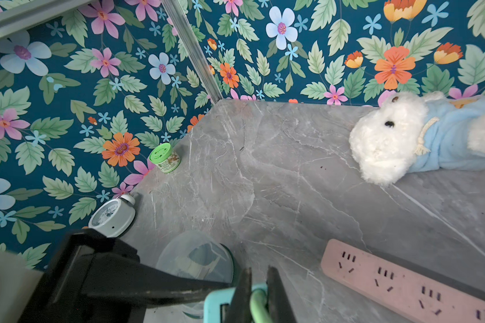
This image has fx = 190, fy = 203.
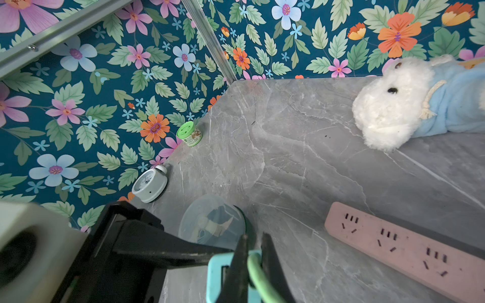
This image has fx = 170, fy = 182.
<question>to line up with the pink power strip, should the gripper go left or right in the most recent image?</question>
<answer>Right</answer>
